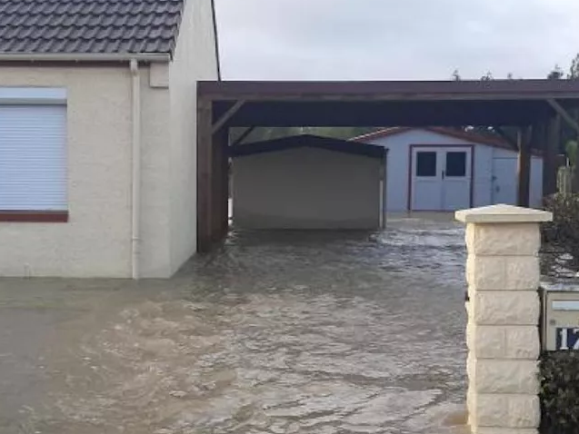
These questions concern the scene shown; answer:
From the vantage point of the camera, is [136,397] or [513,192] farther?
[513,192]

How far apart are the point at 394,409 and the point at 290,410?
710 millimetres

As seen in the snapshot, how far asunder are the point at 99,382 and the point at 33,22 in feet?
25.4

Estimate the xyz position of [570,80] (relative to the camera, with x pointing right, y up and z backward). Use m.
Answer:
(4.50, 2.19, -15.34)

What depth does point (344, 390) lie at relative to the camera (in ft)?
22.5

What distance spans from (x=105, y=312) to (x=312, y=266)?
5.56 metres

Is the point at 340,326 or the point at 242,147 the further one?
the point at 242,147

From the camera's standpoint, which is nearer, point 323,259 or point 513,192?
point 323,259

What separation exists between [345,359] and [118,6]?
7.65 meters

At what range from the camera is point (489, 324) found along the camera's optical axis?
224 inches

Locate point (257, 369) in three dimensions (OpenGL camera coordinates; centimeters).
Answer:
(-26, -123, -748)

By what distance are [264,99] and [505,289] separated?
10375 millimetres

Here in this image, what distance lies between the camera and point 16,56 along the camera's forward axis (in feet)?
41.1

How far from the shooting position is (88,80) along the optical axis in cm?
1278

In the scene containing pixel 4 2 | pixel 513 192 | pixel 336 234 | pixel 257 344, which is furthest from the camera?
pixel 513 192

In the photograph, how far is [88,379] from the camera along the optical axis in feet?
23.2

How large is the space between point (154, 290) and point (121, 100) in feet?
9.19

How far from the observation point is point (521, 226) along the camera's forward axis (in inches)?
223

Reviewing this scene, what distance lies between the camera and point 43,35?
12.9 metres

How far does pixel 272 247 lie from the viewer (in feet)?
60.7

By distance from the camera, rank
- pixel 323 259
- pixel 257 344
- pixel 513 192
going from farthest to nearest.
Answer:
1. pixel 513 192
2. pixel 323 259
3. pixel 257 344

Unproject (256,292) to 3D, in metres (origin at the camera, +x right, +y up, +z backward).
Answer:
(-0.42, -0.97, -11.83)

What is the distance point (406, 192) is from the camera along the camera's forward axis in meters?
33.6
